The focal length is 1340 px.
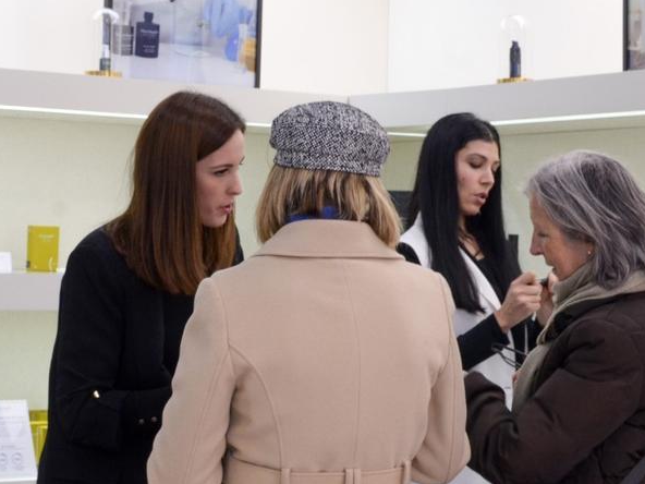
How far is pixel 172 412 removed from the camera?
2125mm

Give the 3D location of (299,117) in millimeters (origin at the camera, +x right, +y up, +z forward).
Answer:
(-38, 207, 2230)

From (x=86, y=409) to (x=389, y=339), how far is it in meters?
0.76

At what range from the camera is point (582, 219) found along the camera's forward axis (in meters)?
2.48

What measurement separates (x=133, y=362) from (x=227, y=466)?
0.58 m

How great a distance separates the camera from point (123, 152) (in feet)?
17.0

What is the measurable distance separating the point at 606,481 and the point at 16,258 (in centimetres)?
314

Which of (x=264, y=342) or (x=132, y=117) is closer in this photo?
(x=264, y=342)

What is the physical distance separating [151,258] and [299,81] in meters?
3.07

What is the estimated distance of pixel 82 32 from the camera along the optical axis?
5203mm

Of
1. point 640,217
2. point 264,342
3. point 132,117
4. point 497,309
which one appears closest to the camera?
point 264,342

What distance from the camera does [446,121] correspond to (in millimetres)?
3413

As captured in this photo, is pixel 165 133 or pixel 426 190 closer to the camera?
pixel 165 133

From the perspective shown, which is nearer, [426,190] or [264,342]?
[264,342]

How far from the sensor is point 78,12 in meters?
5.20

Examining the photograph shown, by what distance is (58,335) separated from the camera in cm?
271

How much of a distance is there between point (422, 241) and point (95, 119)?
2050mm

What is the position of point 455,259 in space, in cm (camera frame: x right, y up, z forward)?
(33, -4, 330)

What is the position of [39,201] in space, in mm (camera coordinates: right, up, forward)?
(-1051, 151, 5056)

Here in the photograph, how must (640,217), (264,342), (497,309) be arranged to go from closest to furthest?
(264,342), (640,217), (497,309)

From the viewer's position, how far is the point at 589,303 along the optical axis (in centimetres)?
242

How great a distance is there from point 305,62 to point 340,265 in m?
3.60

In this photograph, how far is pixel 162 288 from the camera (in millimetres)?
2722
